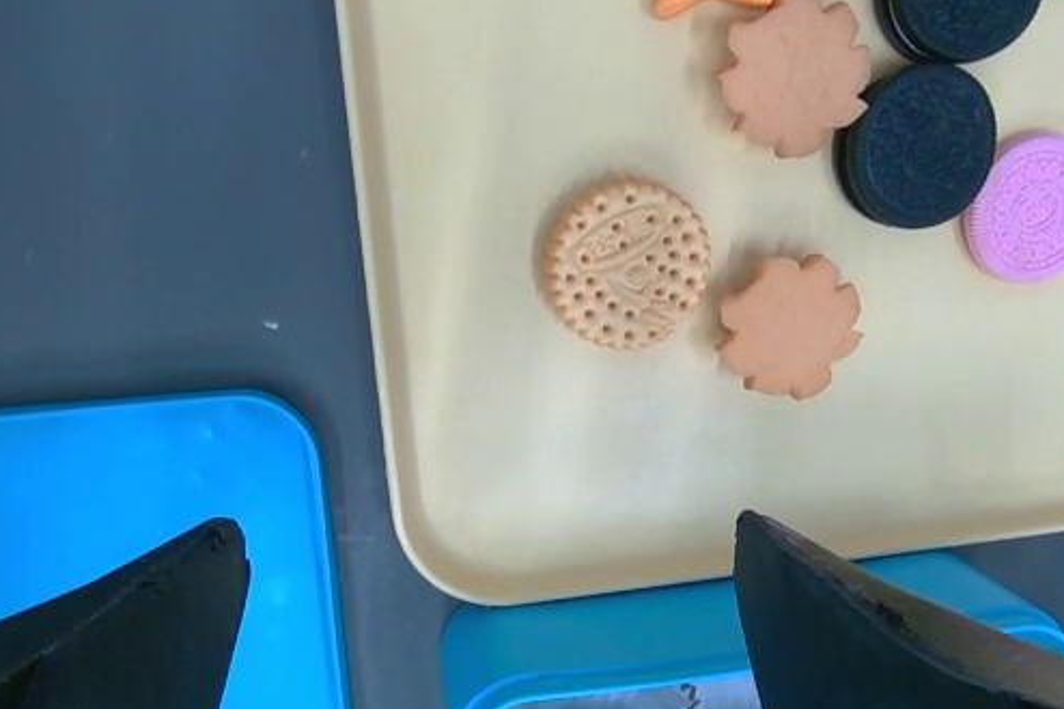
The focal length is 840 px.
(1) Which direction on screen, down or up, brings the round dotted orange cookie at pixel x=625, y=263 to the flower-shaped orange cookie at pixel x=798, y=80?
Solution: Up.
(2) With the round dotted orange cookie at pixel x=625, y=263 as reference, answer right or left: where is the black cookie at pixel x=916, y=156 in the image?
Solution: Right.
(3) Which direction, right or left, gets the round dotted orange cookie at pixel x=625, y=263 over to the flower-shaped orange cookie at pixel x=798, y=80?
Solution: Right.
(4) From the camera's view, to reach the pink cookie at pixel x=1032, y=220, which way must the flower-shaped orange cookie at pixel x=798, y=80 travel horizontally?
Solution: Right.
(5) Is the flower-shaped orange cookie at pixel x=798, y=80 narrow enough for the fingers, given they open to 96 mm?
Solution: Yes.
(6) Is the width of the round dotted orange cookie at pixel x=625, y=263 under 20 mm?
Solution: No.
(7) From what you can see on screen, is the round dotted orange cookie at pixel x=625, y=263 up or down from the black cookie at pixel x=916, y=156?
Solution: Down.
